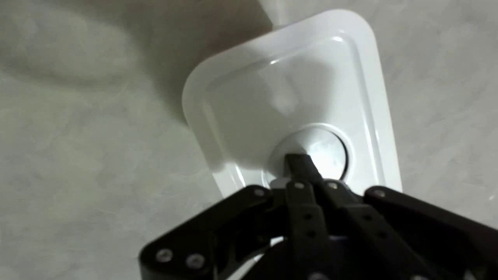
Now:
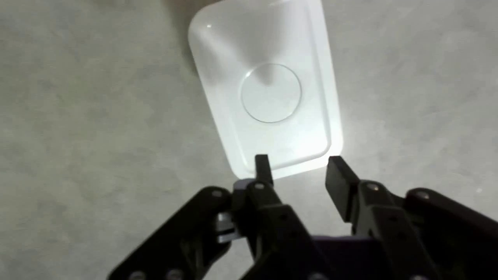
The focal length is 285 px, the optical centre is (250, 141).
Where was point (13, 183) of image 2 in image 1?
out of view
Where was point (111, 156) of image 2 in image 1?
[57, 227]
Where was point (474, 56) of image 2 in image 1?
[476, 53]
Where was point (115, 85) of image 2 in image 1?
[48, 140]
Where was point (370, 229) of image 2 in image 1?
on the gripper
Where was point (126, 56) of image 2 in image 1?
[56, 102]
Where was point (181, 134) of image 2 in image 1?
[145, 187]
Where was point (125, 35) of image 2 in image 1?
[50, 75]
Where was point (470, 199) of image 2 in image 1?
[483, 207]
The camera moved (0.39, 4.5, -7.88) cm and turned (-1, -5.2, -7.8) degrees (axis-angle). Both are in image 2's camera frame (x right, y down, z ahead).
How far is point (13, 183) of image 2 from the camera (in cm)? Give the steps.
In image 1: out of view, so can't triangulate
Estimated depth: about 46.2 cm
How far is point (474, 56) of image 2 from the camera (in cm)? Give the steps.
In image 1: (476, 53)
Lens distortion: small
With the camera's turn undone = (476, 53) rotated by (1, 5.2, 7.8) degrees = (534, 76)
Parallax in x = 534 - 474 = 60 px
Pixels from centre = 534 - 250 = 284 px
Depth = (focal length * move right - pixels from centre * move ahead) / parallax = (285 * 0.39 - 284 * (-7.88)) / 60 = (111.15 - (-2237.92)) / 60 = 2349.07 / 60 = 39.2 cm
